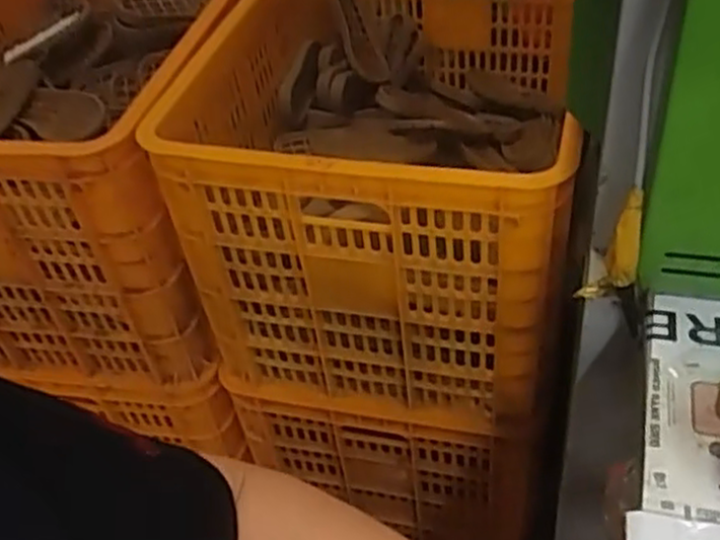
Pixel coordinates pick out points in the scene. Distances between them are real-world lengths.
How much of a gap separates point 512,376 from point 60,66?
84.2 cm

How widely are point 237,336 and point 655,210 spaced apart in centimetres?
58.9

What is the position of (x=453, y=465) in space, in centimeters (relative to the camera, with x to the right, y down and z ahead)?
(12.5, 25.9, 101.7)

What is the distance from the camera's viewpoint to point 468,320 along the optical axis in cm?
80.8

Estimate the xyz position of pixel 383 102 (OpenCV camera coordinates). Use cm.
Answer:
(3.7, -25.4, 116.9)

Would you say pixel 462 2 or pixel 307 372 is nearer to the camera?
pixel 307 372

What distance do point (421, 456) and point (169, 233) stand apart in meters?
0.440

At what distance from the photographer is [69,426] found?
278mm

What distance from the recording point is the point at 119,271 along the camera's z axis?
90.5 cm

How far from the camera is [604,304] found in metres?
0.566

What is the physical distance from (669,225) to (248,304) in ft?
1.717

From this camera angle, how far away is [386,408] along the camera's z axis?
96.3cm

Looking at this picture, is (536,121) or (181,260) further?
(536,121)

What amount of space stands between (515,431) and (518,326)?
17.6 cm

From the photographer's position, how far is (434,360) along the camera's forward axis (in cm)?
87.4

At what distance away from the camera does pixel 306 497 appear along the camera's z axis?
0.371 m

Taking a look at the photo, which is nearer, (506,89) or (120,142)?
(120,142)

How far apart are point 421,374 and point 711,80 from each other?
532mm

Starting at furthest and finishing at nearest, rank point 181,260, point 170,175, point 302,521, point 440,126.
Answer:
1. point 440,126
2. point 181,260
3. point 170,175
4. point 302,521

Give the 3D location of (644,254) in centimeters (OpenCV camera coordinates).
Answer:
(19.5, -1.1, 51.9)

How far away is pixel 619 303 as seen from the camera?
561 millimetres

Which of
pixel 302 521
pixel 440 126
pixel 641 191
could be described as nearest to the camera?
pixel 302 521

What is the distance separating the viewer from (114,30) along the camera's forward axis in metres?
1.159
